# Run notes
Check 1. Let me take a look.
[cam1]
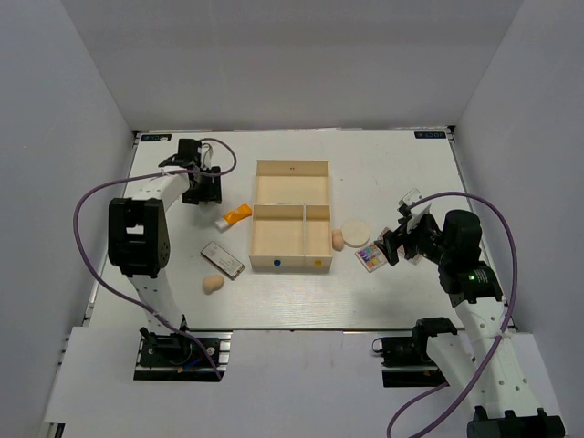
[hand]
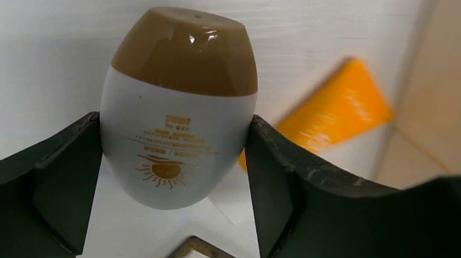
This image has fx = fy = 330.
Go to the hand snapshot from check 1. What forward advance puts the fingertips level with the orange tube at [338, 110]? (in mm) 20 mm
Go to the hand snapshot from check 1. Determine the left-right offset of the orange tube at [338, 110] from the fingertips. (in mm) 88 mm right
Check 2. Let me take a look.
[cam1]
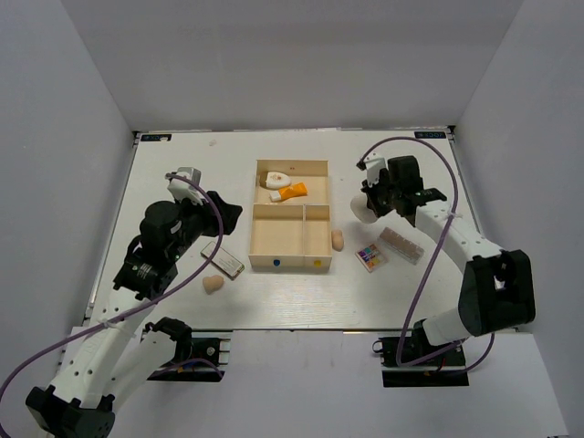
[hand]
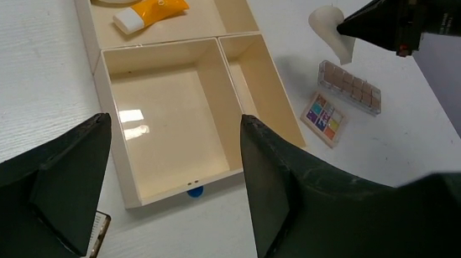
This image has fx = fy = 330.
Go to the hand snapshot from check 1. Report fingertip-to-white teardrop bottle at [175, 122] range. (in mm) 35 mm
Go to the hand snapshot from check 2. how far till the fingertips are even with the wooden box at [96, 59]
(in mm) 177 mm
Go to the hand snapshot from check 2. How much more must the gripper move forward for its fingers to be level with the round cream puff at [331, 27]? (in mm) 263 mm
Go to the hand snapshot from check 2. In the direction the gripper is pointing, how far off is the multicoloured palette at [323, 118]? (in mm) 211 mm
